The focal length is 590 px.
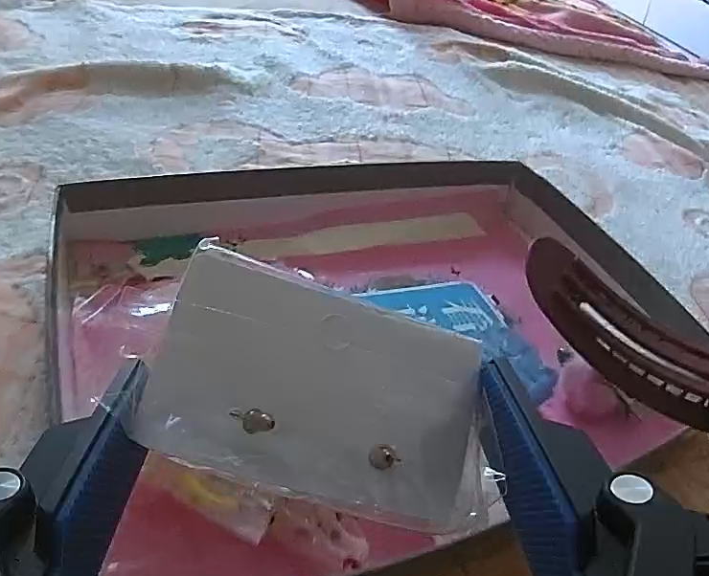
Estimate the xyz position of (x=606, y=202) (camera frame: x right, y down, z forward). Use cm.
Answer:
(21.1, -6.7, 46.0)

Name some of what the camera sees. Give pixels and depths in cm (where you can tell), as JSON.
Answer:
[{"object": "clear bag", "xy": [313, 392]}, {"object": "pink floor", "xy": [313, 220], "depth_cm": 34.7}]

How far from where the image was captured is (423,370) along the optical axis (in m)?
0.113

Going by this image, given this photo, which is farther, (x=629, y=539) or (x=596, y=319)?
(x=596, y=319)

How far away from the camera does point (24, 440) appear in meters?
0.203

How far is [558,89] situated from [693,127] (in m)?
0.214

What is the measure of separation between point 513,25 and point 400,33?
0.716 feet

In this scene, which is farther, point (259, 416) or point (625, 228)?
point (625, 228)

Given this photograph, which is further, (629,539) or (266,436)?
(266,436)

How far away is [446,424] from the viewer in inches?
4.36

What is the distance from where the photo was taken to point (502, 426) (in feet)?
0.339

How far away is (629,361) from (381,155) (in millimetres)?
306

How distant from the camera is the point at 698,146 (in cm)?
60.1

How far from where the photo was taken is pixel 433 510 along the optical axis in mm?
106

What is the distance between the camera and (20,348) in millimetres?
239

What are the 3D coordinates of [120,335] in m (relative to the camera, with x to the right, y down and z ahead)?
(-0.106, 0.023, 0.254)

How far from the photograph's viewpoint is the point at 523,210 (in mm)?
394

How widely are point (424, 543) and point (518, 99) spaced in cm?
52.2
